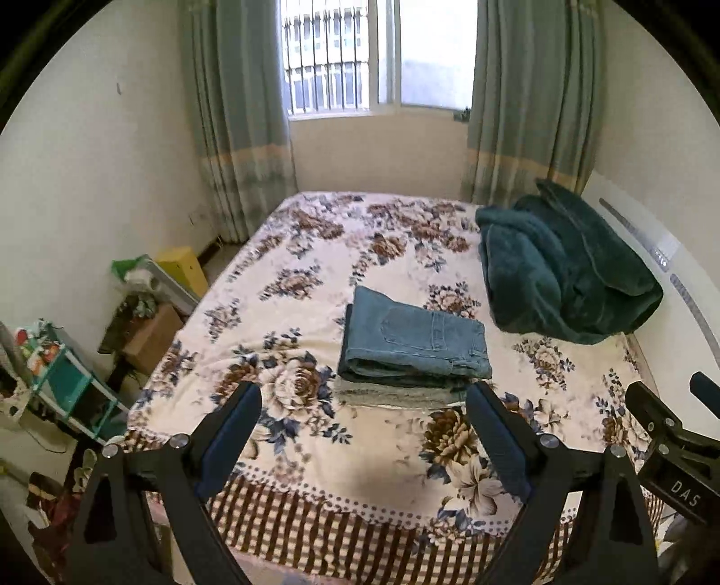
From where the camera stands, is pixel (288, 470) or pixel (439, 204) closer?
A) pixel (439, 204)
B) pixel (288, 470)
B
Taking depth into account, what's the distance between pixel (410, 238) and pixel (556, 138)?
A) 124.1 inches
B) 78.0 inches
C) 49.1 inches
C
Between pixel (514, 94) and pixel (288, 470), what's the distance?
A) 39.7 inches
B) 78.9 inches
B
